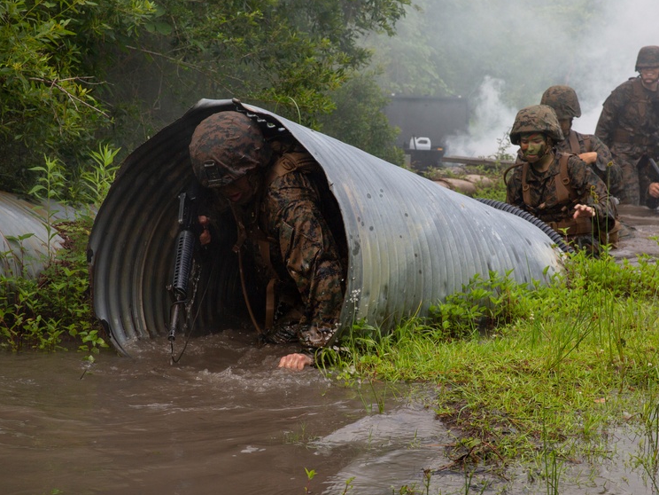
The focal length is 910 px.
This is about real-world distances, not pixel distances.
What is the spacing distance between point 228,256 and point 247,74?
5299mm

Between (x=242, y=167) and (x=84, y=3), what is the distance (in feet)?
7.71

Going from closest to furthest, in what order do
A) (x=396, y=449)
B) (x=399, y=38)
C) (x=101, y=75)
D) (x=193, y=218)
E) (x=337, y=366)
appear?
1. (x=396, y=449)
2. (x=337, y=366)
3. (x=193, y=218)
4. (x=101, y=75)
5. (x=399, y=38)

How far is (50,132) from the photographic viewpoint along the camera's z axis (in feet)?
22.9

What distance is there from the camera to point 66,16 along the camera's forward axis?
7478mm

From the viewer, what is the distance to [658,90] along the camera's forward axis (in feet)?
44.7

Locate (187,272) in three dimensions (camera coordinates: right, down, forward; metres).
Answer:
(-0.90, 0.16, 5.81)

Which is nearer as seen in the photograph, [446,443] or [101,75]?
[446,443]

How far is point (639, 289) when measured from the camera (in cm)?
664

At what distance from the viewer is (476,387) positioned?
4405 mm

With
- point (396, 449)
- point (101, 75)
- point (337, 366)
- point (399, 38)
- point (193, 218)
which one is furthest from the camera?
point (399, 38)

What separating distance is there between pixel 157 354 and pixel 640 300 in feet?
10.9

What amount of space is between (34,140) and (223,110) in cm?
214

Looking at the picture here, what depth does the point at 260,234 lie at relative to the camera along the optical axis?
5924 millimetres

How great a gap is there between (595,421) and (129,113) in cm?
684

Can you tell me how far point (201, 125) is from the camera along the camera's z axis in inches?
216

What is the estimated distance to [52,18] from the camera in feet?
22.6

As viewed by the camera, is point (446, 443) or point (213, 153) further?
point (213, 153)

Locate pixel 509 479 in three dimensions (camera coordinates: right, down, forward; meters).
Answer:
(0.66, 0.85, 3.32)

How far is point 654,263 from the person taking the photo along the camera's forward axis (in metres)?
8.45

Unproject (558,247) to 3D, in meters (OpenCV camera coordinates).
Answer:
(1.90, 0.00, 7.51)

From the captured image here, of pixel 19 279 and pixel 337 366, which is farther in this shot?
pixel 19 279

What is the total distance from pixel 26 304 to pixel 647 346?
4.08m
